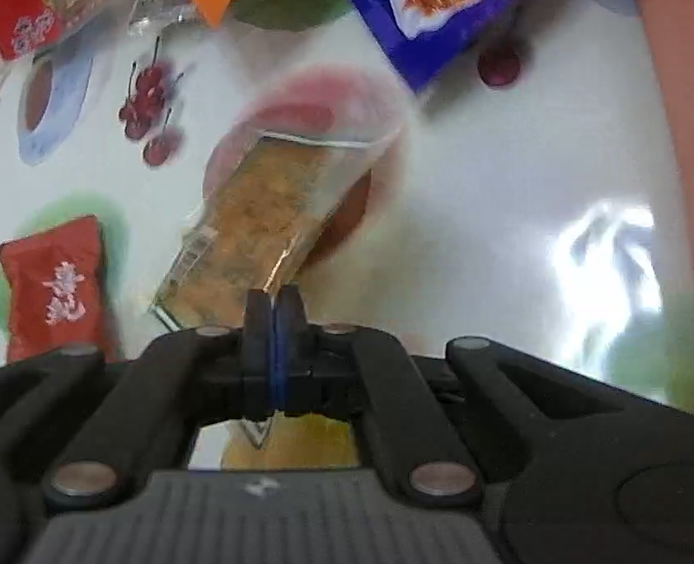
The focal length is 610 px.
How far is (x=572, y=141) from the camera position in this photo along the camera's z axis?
21.8 centimetres

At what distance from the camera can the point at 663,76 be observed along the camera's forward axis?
19.6 centimetres

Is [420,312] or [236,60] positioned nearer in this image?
[420,312]

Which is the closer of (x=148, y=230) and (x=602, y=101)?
(x=602, y=101)

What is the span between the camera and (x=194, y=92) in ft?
0.991

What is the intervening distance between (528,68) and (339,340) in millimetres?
176

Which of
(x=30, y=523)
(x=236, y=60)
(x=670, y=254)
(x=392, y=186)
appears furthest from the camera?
(x=236, y=60)

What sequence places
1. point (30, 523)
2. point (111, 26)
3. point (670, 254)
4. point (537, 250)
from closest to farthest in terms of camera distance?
point (30, 523) < point (670, 254) < point (537, 250) < point (111, 26)

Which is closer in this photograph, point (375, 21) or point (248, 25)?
point (375, 21)

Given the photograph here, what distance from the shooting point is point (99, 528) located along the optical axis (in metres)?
0.051

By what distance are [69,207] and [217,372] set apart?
25.9 cm

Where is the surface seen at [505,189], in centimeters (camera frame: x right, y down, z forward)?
(6.0, -3.3, 22.5)

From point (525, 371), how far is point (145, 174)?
0.254 m

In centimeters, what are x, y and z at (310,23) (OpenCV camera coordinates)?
(-1.7, -12.7, 28.2)

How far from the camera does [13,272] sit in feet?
0.898

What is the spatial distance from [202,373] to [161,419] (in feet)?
0.072

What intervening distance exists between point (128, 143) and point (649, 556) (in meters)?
0.316

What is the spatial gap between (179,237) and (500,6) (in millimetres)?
175

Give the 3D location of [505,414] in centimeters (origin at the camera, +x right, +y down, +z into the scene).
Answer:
(2.0, 1.7, 7.5)

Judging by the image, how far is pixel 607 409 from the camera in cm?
7.6

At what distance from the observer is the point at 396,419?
0.074 meters

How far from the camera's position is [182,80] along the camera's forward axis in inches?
12.14

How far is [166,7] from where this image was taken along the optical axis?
298 millimetres
